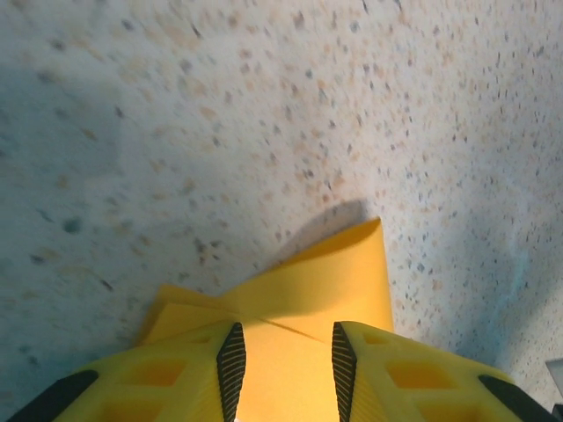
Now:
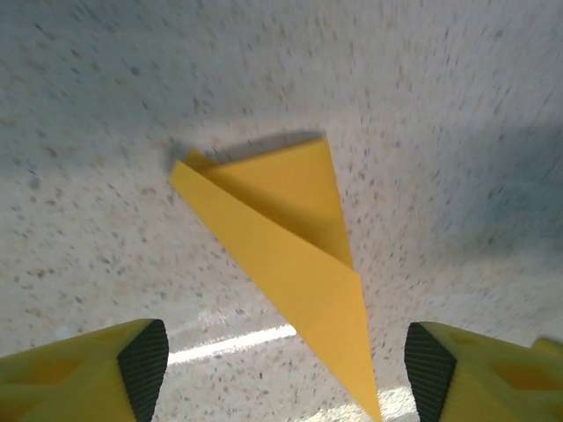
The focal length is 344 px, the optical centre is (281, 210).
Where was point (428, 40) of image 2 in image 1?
[482, 71]
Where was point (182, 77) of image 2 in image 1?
[169, 212]
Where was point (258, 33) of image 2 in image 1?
[286, 104]
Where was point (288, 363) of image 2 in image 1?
out of view
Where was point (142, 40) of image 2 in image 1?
[75, 161]
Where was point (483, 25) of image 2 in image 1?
[528, 41]
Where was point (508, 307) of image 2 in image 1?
[536, 341]
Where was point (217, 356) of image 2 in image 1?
out of view
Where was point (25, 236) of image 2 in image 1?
out of view
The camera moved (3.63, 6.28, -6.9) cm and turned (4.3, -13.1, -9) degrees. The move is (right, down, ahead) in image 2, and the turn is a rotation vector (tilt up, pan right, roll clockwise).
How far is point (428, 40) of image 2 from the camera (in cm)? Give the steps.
Match in image 1: (482, 71)
Lens distortion: small
Corrected for the turn = (482, 71) rotated by (-4.3, 13.1, 9) degrees = (621, 122)
Shift in x = 621 − 428 = 193 px
Pixels from centre = 621 − 281 = 340 px
Depth = (focal length × move right − pixels from centre × move ahead) / shift = (344 × 3.63 − 340 × (-6.9)) / 193 = (1248.72 − (-2346)) / 193 = 3594.72 / 193 = 18.6 cm
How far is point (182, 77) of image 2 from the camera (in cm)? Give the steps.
Match in image 1: (169, 212)
Lens distortion: small
Corrected for the turn = (169, 212) rotated by (-4.3, 13.1, 9) degrees = (250, 226)
Shift in y = 226 − 77 = 149 px
Pixels from centre = 226 − 210 = 16 px
Depth = (focal length × move down − pixels from centre × move ahead) / shift = (344 × 6.28 − 16 × (-6.9)) / 149 = (2160.32 − (-110.4)) / 149 = 2270.72 / 149 = 15.2 cm
